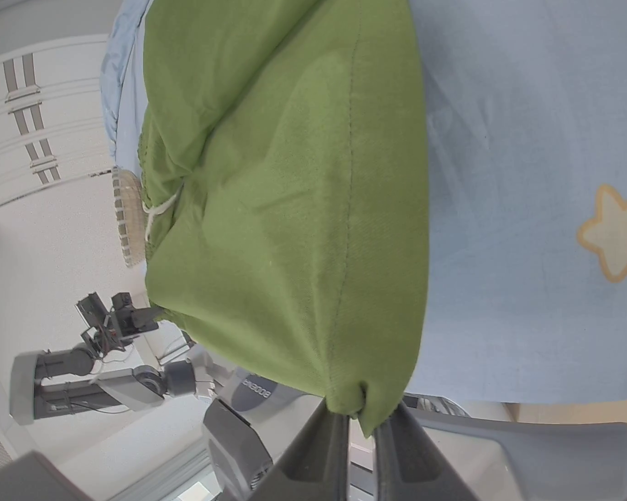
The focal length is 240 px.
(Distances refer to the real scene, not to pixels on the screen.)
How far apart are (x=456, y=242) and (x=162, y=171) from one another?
0.909ft

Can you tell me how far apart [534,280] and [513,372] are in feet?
0.182

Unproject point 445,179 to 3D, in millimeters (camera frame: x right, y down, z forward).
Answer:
(58, -33, 94)

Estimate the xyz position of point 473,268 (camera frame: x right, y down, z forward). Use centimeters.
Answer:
(7.4, 0.8, 9.4)

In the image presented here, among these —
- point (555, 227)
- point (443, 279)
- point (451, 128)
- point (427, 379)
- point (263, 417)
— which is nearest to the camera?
point (555, 227)

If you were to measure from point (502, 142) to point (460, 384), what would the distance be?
133mm

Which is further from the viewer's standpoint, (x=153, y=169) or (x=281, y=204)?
(x=153, y=169)

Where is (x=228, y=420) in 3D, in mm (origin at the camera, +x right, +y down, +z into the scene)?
(-114, 206, 248)

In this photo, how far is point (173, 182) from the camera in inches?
9.81

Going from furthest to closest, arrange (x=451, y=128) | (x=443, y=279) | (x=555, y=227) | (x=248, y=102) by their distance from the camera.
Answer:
(x=248, y=102) > (x=443, y=279) > (x=451, y=128) > (x=555, y=227)

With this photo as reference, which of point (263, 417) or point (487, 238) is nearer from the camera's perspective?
point (487, 238)

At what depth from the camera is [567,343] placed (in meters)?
0.065

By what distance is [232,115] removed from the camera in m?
0.180

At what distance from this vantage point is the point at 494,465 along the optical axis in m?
0.086

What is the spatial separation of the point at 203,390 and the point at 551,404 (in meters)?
0.607

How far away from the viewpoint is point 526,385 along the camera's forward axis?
8.2 centimetres

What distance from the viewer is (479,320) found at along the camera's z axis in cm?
9.7

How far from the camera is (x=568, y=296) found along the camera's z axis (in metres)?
0.064

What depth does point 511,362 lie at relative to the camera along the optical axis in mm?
88

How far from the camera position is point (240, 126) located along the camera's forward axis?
0.173 metres

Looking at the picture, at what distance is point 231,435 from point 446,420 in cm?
23.6

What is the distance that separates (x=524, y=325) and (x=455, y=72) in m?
0.120

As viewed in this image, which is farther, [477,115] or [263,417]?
[263,417]
